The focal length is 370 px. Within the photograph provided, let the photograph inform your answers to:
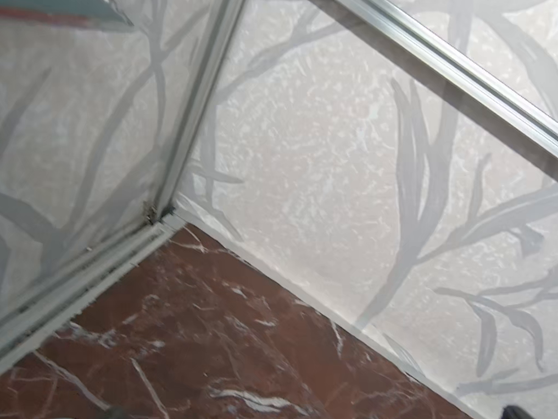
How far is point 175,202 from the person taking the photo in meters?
0.646

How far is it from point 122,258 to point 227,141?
0.216 m

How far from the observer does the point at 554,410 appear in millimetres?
563

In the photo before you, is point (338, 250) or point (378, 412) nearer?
point (378, 412)

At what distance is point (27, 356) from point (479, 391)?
0.644 metres

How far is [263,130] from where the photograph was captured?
55.7 centimetres

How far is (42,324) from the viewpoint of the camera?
0.403 m

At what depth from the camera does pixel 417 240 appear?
0.541 metres

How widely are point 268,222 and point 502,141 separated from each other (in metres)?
0.358

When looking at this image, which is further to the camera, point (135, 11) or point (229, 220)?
point (229, 220)

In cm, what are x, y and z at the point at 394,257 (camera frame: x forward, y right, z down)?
(56.3, 18.3, 7.0)

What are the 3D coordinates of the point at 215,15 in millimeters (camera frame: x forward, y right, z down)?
(485, -78, -230)

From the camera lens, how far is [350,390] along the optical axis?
0.504 meters

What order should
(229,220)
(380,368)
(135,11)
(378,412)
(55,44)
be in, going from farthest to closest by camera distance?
(229,220) → (380,368) → (378,412) → (135,11) → (55,44)

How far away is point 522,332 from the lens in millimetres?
537

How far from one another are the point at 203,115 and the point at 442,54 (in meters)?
0.339

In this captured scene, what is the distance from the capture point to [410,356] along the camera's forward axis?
2.012 feet

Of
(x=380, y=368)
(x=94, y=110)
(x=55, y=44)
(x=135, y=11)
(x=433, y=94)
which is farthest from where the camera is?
(x=380, y=368)

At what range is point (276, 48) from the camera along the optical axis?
50.6cm

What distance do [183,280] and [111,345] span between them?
0.415 feet

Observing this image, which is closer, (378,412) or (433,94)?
(433,94)

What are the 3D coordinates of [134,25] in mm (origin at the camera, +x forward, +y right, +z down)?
(388, -141, -172)

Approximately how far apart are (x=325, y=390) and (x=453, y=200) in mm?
301
